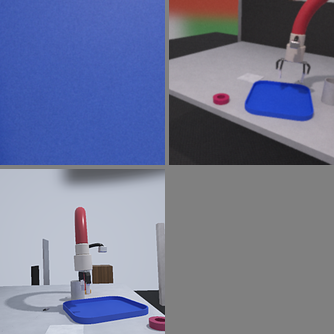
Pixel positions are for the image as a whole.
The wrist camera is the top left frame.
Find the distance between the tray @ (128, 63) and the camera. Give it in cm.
Approx. 22.0 centimetres
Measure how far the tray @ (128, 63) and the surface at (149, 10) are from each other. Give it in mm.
Approx. 48 millimetres
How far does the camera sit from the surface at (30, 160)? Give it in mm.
Approx. 232 millimetres
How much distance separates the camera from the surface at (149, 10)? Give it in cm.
Approx. 21.4 centimetres
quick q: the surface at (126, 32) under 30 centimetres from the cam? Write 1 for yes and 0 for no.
1
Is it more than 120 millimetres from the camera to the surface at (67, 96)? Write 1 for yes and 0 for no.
1
